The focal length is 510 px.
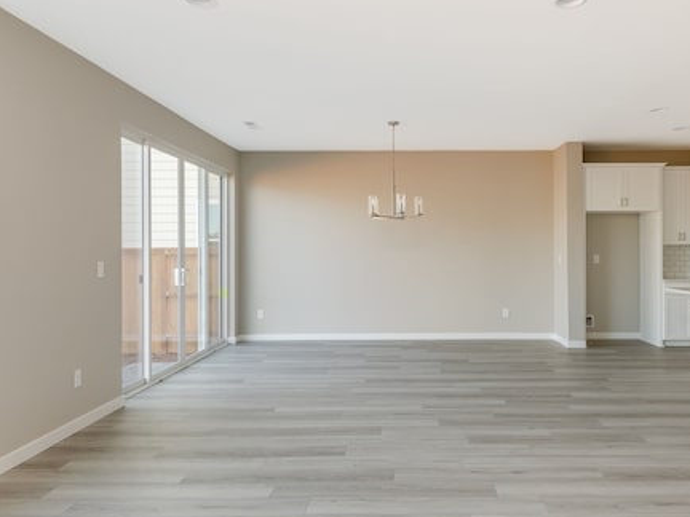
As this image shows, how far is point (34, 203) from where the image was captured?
352cm

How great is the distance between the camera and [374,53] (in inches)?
142

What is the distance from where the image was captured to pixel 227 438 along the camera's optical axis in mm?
3716

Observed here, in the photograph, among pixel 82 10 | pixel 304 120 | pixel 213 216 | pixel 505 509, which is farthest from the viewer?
pixel 213 216

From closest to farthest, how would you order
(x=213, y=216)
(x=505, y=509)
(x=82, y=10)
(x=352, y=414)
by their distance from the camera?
(x=505, y=509) < (x=82, y=10) < (x=352, y=414) < (x=213, y=216)

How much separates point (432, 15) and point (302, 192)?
460cm

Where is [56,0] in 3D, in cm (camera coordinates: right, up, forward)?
(-161, 147, 308)

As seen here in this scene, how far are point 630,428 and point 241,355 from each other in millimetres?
4506

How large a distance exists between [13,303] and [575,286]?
581 centimetres

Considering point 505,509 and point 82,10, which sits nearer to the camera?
point 505,509

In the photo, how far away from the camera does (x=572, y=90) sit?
4265mm

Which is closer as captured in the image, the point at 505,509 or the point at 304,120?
the point at 505,509

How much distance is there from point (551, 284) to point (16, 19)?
21.1 ft

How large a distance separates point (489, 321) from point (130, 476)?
5.17 m

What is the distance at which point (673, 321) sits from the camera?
20.5 feet

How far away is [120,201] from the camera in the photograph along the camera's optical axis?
452cm

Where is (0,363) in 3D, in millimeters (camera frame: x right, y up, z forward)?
(-1986, -609, 3268)

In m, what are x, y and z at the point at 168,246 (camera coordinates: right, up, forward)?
(-1.77, 0.13, 5.46)

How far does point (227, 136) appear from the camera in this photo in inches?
258

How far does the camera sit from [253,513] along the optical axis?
104 inches

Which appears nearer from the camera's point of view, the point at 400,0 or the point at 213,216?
the point at 400,0

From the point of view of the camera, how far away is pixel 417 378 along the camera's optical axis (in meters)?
5.11

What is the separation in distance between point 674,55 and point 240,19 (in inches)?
119
